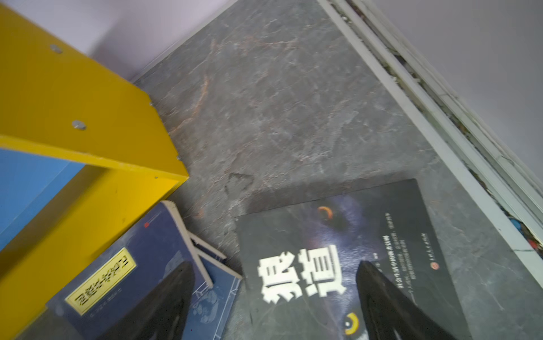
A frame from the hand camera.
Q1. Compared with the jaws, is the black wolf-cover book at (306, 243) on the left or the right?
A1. right

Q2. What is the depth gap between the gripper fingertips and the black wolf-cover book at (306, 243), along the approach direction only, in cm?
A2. around 9.6 centimeters

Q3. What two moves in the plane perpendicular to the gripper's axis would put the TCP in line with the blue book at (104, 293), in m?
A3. 0.228 meters to the left / 0.175 meters down

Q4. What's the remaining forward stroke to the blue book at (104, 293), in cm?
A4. around 9.7 centimeters

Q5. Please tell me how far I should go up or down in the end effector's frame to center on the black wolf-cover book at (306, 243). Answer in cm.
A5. 8.8 centimeters down

